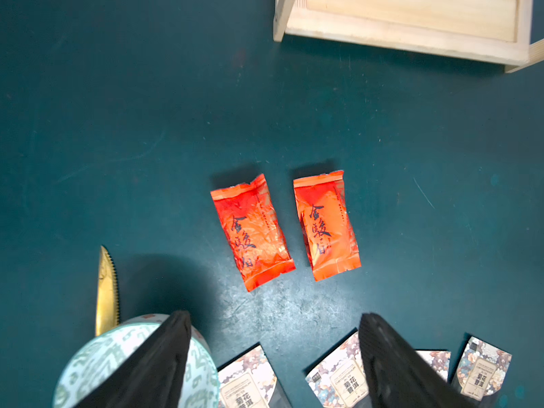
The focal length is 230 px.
the spot at pixel (425, 167) camera distance - 27.1 cm
true distance the spot at pixel (425, 167) to the spot at pixel (347, 388) - 26.2 cm
distance camera to the spot at pixel (268, 44) - 23.2 cm
camera depth of the spot at pixel (13, 240) - 21.0 cm
camera-to-spot at pixel (347, 388) distance - 27.3 cm
the spot at pixel (172, 162) camera depth - 22.7 cm
the spot at pixel (241, 350) depth (from camera) - 25.2 cm
